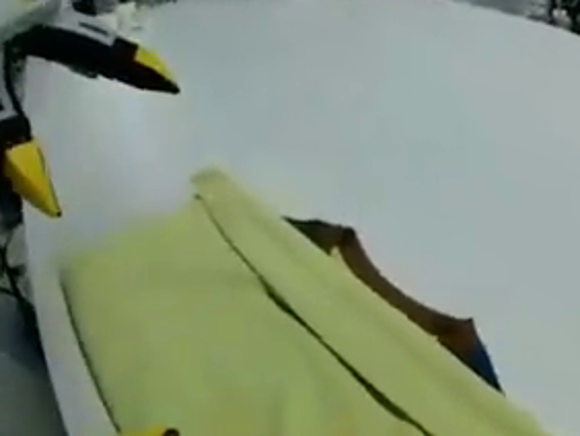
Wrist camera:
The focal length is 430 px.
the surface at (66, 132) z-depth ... 0.605 m
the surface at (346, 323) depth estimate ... 0.254 m
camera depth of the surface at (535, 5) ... 2.679 m
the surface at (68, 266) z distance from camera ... 0.328 m
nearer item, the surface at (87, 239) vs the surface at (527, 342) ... the surface at (527, 342)
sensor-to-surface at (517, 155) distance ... 0.410 m
